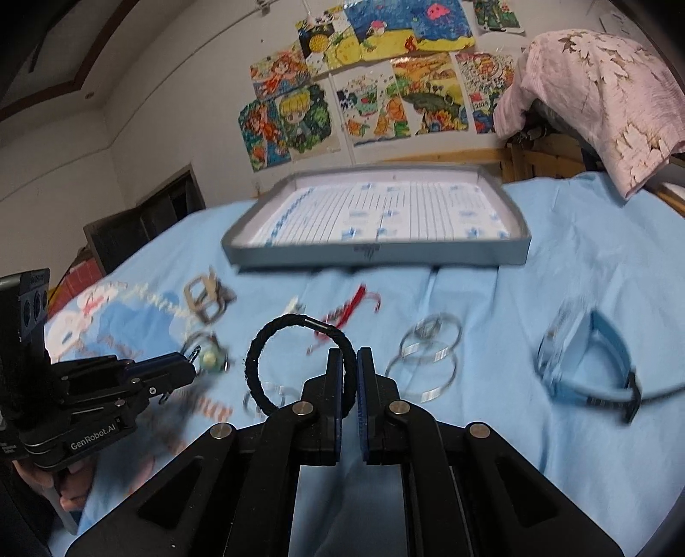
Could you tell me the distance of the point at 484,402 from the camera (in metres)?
0.120

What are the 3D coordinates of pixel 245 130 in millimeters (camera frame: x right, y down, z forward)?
(-515, -823, 1115)

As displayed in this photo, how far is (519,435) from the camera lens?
0.094 metres

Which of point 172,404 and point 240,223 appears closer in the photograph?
point 172,404

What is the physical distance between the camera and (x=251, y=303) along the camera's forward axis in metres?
0.275

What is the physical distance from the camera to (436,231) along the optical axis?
0.288m

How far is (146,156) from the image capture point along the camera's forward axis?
1363mm

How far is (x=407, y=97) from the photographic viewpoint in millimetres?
849

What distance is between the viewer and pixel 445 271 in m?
0.240

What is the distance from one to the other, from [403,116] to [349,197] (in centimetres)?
80.1

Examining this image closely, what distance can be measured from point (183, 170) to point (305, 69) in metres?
1.014

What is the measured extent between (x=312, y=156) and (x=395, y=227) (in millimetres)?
995

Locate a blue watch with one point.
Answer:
(587, 364)

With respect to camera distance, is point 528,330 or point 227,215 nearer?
point 528,330

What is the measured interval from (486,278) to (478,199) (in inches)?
7.00

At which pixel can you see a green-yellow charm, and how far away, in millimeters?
(210, 358), 197 millimeters

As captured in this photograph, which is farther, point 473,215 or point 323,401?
point 473,215

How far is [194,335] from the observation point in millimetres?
253

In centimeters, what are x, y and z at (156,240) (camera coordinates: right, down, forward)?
(-42.3, -10.9, 47.5)

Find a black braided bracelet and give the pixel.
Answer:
(274,343)
